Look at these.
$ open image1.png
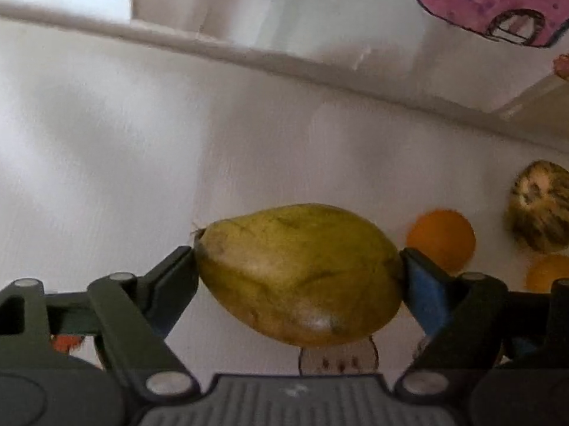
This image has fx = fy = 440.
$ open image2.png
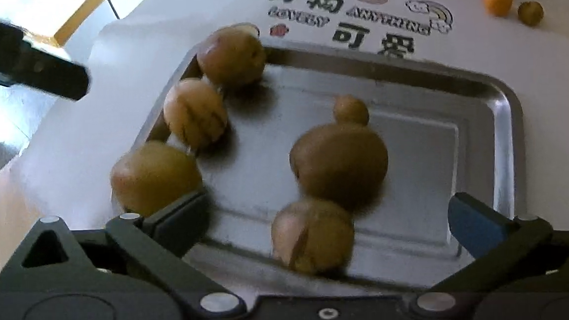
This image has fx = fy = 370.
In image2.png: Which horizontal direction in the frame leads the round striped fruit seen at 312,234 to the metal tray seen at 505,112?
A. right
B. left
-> A
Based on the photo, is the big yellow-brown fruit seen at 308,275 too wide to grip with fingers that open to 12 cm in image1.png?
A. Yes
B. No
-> B
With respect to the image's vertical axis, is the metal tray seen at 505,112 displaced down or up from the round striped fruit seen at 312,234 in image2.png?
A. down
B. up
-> B
